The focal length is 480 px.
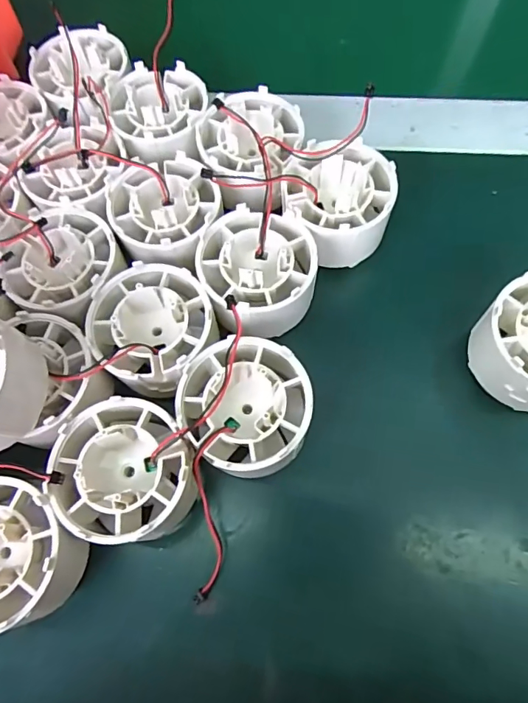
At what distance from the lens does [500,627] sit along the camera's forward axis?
0.186m

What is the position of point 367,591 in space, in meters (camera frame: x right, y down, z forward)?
(0.042, 0.098, 0.195)

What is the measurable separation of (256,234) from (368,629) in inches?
6.73

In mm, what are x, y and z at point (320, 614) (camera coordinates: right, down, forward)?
(22, 104, 190)

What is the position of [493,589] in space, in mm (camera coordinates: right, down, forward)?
(91, 95, 191)

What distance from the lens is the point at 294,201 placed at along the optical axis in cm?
22.1

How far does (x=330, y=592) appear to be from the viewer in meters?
0.194

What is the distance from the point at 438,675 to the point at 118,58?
1.071 ft

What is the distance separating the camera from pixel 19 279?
21.3 centimetres

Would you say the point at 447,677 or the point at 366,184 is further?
the point at 366,184

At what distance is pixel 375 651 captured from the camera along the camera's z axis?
188mm

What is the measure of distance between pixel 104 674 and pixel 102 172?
21.7 cm

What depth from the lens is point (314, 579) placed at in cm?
19.4

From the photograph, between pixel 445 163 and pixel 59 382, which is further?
pixel 445 163

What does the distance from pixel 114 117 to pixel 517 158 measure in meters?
0.219

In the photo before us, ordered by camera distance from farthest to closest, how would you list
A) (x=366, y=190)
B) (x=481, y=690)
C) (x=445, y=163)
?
(x=445, y=163), (x=366, y=190), (x=481, y=690)

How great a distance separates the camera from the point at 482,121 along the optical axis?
27.3 centimetres

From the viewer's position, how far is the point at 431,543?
0.657 feet

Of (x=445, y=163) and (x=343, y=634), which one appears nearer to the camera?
(x=343, y=634)

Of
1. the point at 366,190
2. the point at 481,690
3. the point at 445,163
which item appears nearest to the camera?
the point at 481,690

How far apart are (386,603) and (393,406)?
0.081 m

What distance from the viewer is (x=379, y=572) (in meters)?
0.198

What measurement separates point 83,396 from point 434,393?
152 mm
